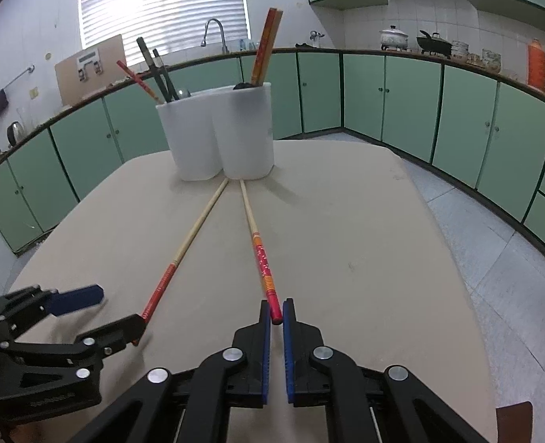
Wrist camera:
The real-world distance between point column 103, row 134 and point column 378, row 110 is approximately 1.92 metres.
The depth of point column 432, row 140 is 1.25 metres.
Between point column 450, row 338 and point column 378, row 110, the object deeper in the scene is point column 378, row 110.
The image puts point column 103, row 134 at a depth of 1.22 metres.
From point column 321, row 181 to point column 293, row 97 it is 1.67 metres.
